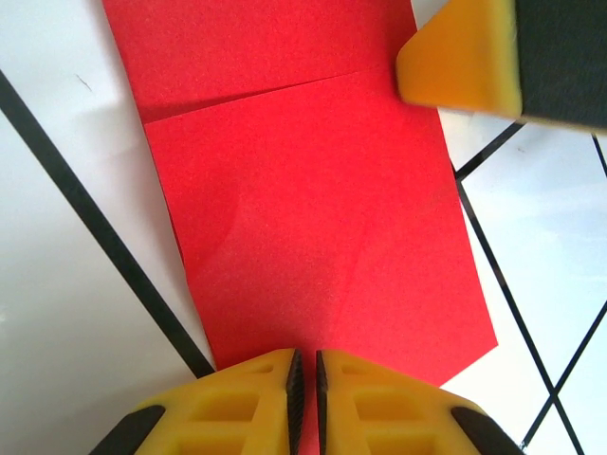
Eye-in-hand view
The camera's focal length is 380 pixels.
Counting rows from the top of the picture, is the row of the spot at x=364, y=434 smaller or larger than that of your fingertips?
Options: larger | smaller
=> larger
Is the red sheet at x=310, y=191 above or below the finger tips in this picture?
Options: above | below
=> above
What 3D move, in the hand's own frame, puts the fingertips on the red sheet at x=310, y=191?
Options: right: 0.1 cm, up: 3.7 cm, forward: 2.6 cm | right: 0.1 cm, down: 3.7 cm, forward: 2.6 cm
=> right: 0.1 cm, up: 3.7 cm, forward: 2.6 cm
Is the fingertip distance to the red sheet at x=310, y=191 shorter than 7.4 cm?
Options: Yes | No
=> Yes
